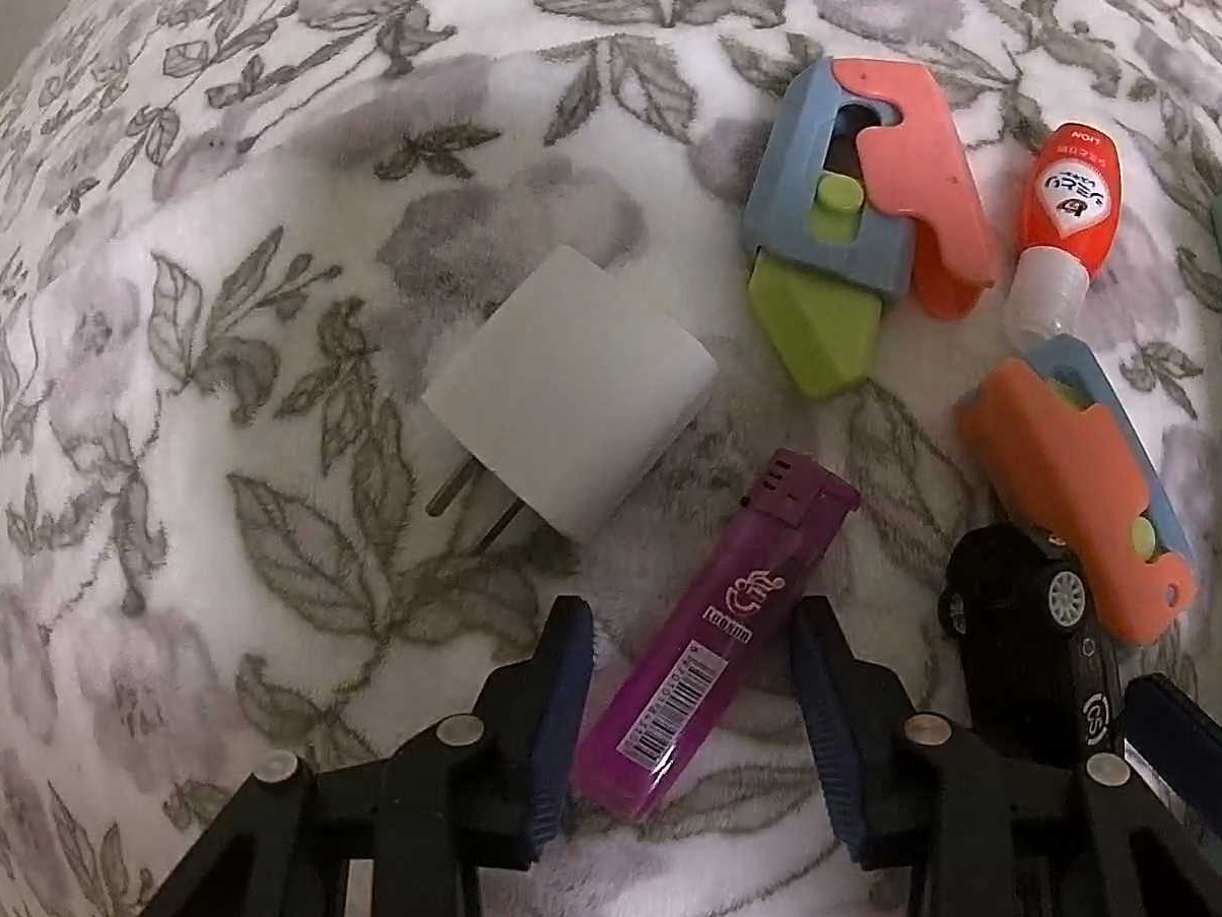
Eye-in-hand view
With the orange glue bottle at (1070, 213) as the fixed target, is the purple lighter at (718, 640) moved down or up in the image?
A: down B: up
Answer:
B
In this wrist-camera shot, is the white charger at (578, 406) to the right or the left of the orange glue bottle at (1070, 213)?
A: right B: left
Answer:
B
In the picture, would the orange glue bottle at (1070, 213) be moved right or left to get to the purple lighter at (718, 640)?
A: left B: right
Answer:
A
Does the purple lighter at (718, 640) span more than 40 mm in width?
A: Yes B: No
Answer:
B
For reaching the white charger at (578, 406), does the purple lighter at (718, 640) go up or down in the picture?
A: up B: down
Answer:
A
